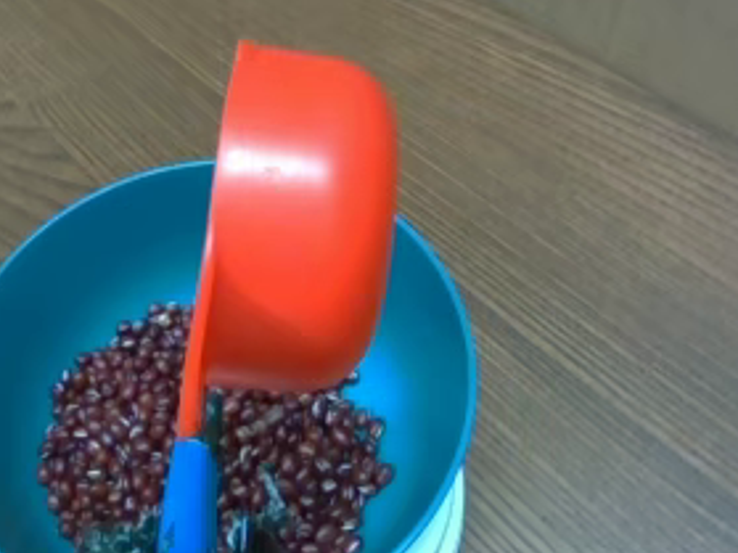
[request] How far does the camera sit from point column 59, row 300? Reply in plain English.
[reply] 31.1 centimeters from the camera.
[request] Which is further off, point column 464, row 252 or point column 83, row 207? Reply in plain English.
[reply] Point column 464, row 252, it's more distant.
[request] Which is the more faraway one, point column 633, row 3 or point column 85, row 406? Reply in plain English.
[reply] The more distant is point column 633, row 3.
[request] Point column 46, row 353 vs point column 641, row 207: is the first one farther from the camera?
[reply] No.
